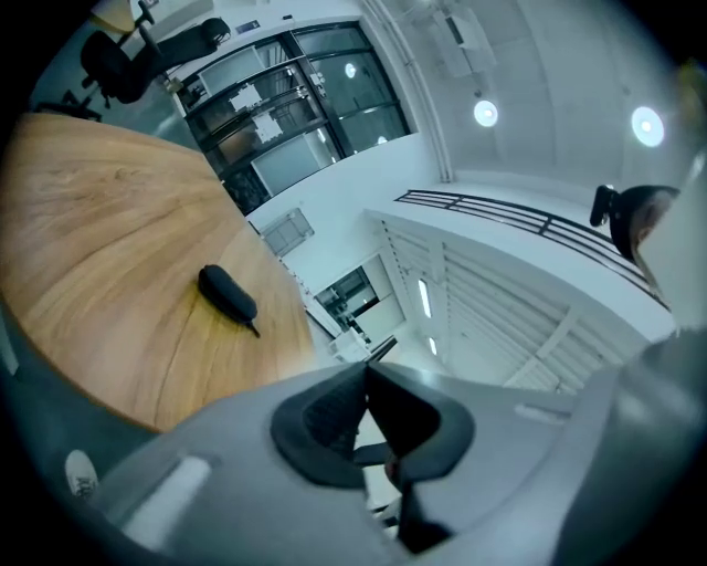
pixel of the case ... column 227, row 294
